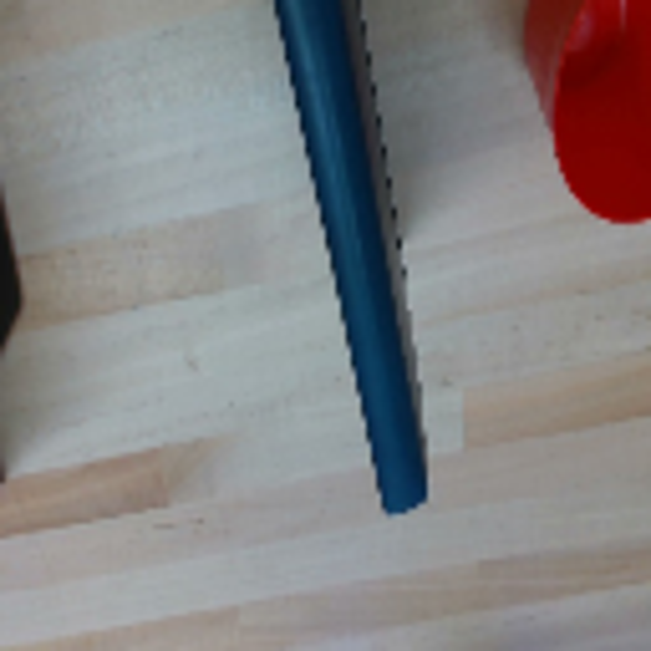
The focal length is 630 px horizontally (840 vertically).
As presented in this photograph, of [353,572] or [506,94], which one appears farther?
[353,572]

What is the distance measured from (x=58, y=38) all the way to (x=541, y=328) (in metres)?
0.28

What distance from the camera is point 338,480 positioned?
399 millimetres

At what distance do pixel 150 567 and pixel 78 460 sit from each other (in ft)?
0.25

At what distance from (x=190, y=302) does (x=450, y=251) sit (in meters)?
0.15

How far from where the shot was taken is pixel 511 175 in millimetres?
323

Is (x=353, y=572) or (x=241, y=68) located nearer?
(x=241, y=68)

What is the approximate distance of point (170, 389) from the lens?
0.38 meters

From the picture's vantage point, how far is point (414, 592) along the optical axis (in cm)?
43.0

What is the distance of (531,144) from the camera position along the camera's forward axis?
1.039 ft

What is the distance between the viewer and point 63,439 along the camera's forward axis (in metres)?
0.39

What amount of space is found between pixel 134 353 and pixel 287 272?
3.86 inches

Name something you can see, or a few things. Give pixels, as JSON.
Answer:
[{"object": "book", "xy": [353, 256]}]

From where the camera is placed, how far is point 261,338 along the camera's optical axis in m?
0.36

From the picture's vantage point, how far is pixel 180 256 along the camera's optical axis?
1.132 feet

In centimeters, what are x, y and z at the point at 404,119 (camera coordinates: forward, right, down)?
(31.3, 3.9, -7.6)

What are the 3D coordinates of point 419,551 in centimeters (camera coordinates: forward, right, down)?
(41.7, 6.2, 11.3)
